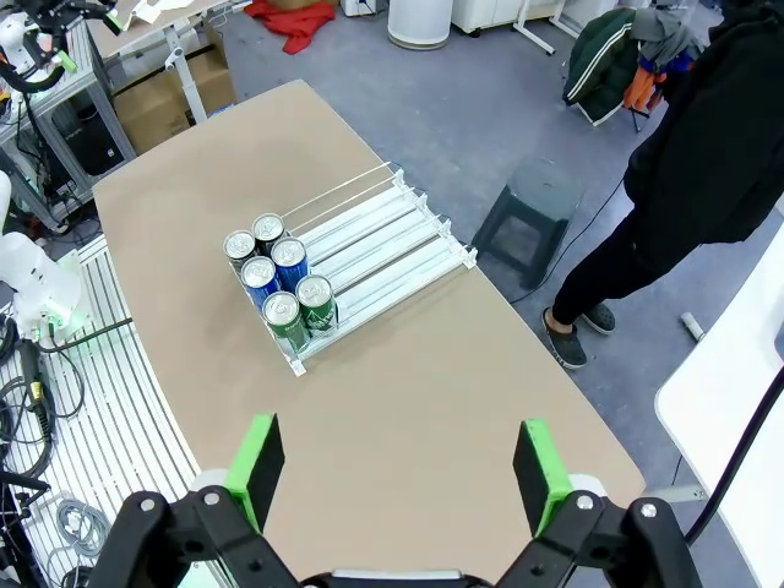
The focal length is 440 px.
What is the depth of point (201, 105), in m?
1.799
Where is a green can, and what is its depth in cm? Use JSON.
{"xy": [282, 312], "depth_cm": 59.6}
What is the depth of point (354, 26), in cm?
252.5
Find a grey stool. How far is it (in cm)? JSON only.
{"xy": [540, 196], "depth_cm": 146.3}
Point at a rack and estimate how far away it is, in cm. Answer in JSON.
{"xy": [380, 251], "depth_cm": 80.0}
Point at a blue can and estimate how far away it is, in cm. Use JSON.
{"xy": [289, 257], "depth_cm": 63.2}
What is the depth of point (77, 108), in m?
1.768
